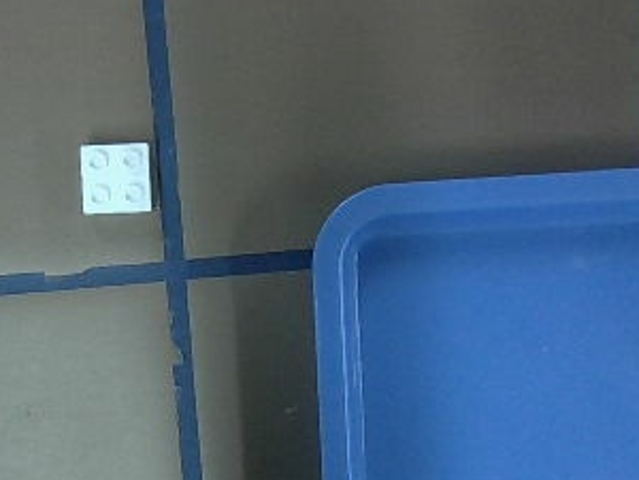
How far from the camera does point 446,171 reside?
49.7 centimetres

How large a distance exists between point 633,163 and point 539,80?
6.2 centimetres

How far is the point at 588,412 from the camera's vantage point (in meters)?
0.507

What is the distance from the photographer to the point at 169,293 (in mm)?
478

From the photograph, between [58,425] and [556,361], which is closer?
[58,425]

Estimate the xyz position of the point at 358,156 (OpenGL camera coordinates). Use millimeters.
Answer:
(18, 40, -491)

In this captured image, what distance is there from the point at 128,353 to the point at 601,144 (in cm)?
25.1

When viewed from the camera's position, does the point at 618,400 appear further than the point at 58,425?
Yes

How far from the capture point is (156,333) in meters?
0.478

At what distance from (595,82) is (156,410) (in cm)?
26.5

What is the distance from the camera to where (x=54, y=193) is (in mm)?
470

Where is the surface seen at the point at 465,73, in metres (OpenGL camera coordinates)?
(0.069, 0.079, -0.497)

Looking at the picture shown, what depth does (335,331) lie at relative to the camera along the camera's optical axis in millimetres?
459

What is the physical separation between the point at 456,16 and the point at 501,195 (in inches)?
3.63

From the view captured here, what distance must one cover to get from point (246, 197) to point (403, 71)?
96 mm

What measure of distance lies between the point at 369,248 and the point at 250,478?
0.128m

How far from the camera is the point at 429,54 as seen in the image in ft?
1.622

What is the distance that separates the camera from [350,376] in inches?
18.69

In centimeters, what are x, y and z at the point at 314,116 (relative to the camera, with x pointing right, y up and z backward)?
(-0.3, 5.9, -48.7)

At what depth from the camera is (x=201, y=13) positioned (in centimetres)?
47.9
